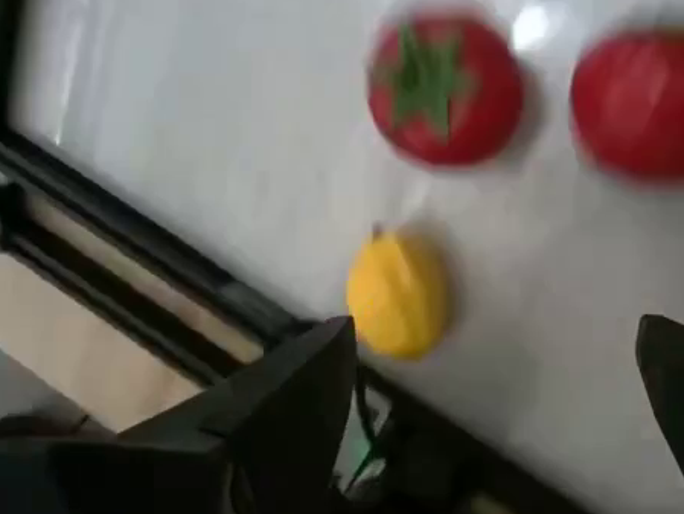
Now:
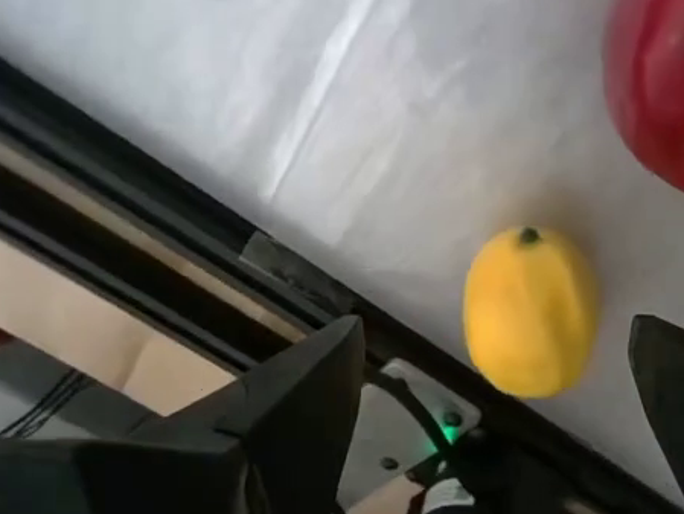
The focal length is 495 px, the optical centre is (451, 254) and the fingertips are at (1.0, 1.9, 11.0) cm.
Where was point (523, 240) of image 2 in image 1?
[375, 239]
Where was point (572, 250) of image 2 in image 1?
[410, 244]
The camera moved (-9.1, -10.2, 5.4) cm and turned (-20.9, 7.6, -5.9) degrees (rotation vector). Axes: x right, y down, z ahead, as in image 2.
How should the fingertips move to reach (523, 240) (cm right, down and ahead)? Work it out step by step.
In image 1: (375, 239)
Lens distortion: small
Without the rotation = (375, 239) rotated by (20.9, -7.6, 5.9) degrees = (308, 31)
Parallax in x = 308 - 523 = -215 px
Pixels from centre = 308 - 451 = -143 px
Depth = (focal length * move right - pixels from centre * move ahead) / parallax = (495 * (-9.1) - (-143) * 5.4) / (-215) = (-4504.5 - (-772.2)) / (-215) = -3732.3 / (-215) = 17.4 cm
Right of the camera = (x - centre x) * depth / focal length = (523 - 451) * 17.4 / 495 = 2.5 cm
Down from the camera = (y - centre y) * depth / focal length = (240 - 254) * 17.4 / 495 = -0.5 cm
Offset = (right, down, depth) - fingertips = (2.5, -0.5, 17.4) - (1.0, 1.9, 11.0) = (1.5, -2.4, 6.4) cm
Would closing now pinch that exact spot? no
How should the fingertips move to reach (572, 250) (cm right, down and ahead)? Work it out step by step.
In image 1: (410, 244)
Lens distortion: small
Without the rotation = (410, 244) rotated by (20.9, -7.6, 5.9) degrees = (347, 43)
Parallax in x = 347 - 572 = -225 px
Pixels from centre = 347 - 451 = -104 px
Depth = (focal length * move right - pixels from centre * move ahead) / parallax = (495 * (-9.1) - (-104) * 5.4) / (-225) = (-4504.5 - (-561.6)) / (-225) = -3942.9 / (-225) = 17.5 cm
Right of the camera = (x - centre x) * depth / focal length = (572 - 451) * 17.5 / 495 = 4.3 cm
Down from the camera = (y - centre y) * depth / focal length = (250 - 254) * 17.5 / 495 = -0.1 cm
Offset = (right, down, depth) - fingertips = (4.3, -0.1, 17.5) - (1.0, 1.9, 11.0) = (3.3, -2.0, 6.5) cm
Would closing now pinch that exact spot? no
